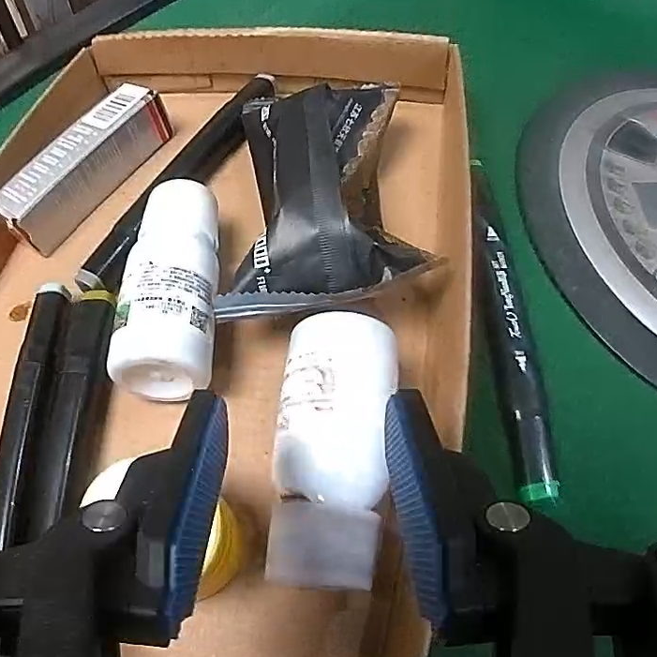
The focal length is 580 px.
In standard pixel coordinates, does the green-capped marker at pixel (x=511, y=323) have a larger x-coordinate than the black pouch at pixel (x=323, y=201)?
A. no
B. yes
B
Which piece, left or right, would the black pouch at pixel (x=323, y=201) land in if the picture were sliced top to bottom at a point between the green-capped marker at pixel (x=511, y=323) and the black pouch at pixel (x=323, y=201)?
A. left
B. right
A
The green-labelled white bottle at pixel (x=164, y=295) lands on which side, left or right, if the image is flipped top-to-bottom?
A. left
B. right
A
Splitting the image down the middle and listing items per half, on which half's list, right or left, does the green-labelled white bottle at pixel (x=164, y=295) not appear?
A. right
B. left
A
